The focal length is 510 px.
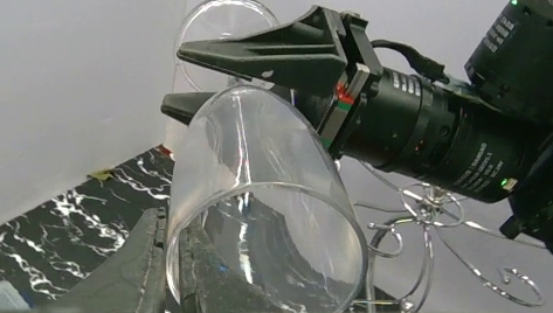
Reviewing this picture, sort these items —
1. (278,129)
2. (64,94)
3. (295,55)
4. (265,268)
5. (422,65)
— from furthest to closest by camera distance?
(64,94)
(422,65)
(295,55)
(278,129)
(265,268)

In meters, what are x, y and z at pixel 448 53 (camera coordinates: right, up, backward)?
(0.215, 0.132, -0.699)

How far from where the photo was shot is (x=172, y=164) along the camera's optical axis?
974mm

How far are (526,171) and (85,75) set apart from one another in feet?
2.087

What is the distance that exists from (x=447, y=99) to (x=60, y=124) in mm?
626

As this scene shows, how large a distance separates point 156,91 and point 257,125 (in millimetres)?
793

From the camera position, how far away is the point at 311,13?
1.044 feet

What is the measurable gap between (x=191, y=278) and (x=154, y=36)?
82.0 cm

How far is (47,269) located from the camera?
67.9cm

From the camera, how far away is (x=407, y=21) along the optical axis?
707 mm

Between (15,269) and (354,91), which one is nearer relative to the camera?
(354,91)

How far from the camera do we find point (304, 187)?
142 mm

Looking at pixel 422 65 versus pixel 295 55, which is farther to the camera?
pixel 422 65

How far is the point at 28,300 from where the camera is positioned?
0.628 meters

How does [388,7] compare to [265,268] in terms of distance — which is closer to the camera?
[265,268]

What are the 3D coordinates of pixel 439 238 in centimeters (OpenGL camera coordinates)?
(23.2, -12.1, -79.4)

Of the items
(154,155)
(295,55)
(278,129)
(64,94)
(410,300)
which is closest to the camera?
(278,129)

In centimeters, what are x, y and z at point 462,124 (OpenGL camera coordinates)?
(9.8, 1.7, -29.7)

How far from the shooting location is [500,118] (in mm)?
302

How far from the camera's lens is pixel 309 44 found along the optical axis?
275mm

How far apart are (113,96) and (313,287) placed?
0.757 m

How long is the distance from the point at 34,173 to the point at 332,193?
2.370 ft

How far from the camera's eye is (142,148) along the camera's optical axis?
978 millimetres
